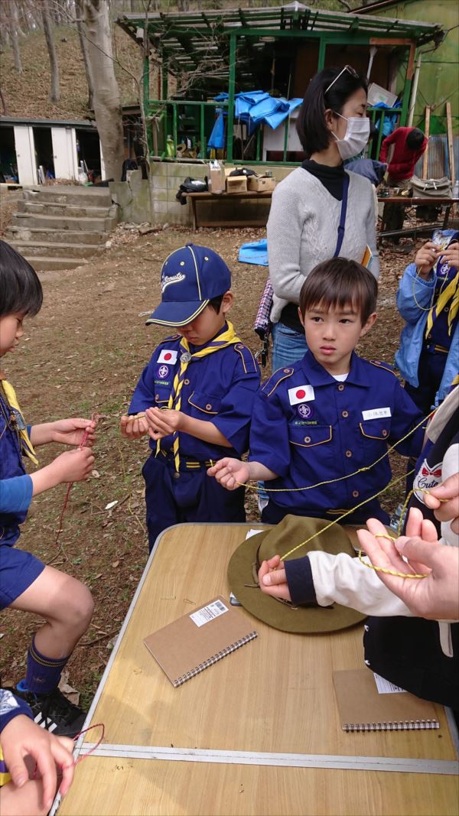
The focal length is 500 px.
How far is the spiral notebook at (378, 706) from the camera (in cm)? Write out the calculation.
Edge pixels: (338, 712), (435, 708)
Actual span ≈ 24.1 cm
Apparent span = sqrt((435 - 338)^2 + (712 - 708)^2) = 97 px
Distance from the camera = focal length * actual span / apparent span = 500 * 24.1 / 97 = 124.2 cm
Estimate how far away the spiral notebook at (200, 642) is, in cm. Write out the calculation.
Edge pixels: (157, 665), (242, 611)
Actual span ≈ 29.1 cm
Apparent span = sqrt((242 - 157)^2 + (665 - 611)^2) = 101 px
Distance from the camera = focal length * actual span / apparent span = 500 * 29.1 / 101 = 144.1 cm
